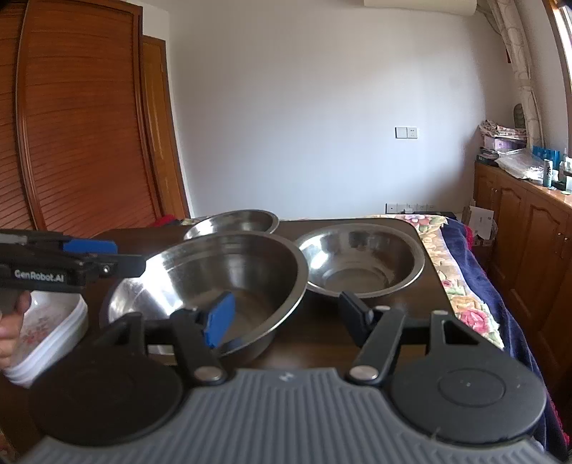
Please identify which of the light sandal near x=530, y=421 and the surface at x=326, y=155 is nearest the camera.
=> I don't see a light sandal.
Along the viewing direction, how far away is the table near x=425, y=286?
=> 0.7ft from the camera.
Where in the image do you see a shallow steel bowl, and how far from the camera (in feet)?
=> x=361, y=261, 0.9ft
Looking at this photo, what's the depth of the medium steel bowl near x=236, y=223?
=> 1.2ft or so.
